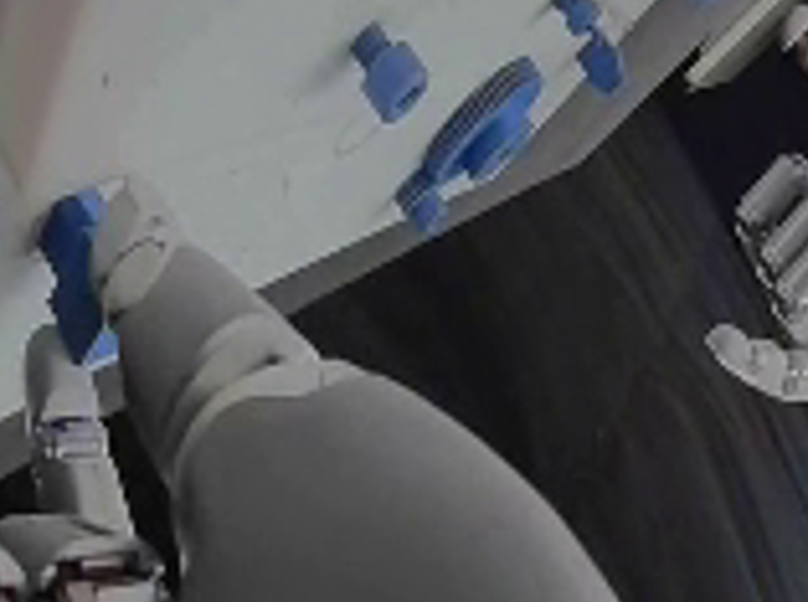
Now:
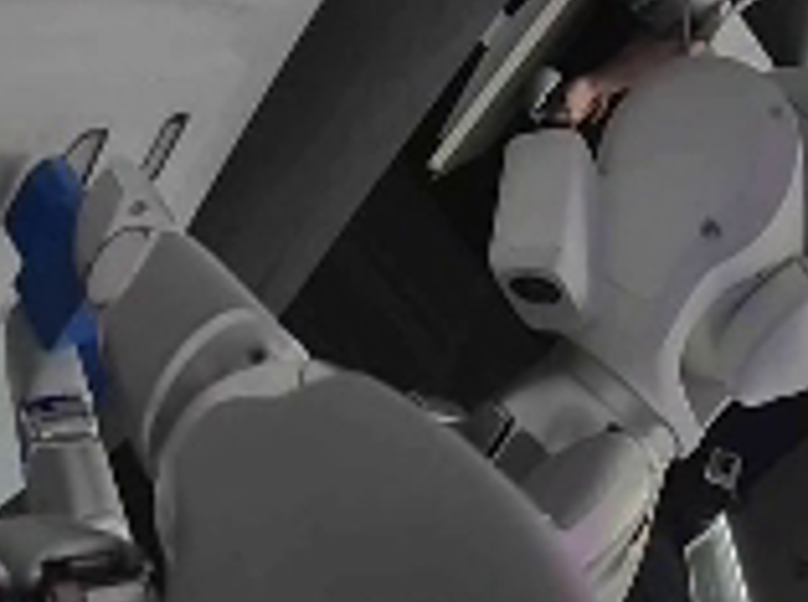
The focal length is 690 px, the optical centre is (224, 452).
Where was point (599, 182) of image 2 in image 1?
out of view
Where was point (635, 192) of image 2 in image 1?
out of view
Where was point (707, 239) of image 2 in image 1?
out of view
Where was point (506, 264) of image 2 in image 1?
out of view
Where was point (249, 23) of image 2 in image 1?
out of view
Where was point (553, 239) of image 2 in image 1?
out of view
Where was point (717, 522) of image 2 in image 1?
out of view
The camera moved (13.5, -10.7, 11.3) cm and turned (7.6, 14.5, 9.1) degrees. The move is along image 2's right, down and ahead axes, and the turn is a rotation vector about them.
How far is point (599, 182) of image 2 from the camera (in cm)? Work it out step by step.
Match in image 1: out of view, so can't triangulate
Depth by eye ≈ 21.4 cm
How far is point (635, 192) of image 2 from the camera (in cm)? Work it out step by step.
Match in image 1: out of view, so can't triangulate
Depth by eye ≈ 20.6 cm
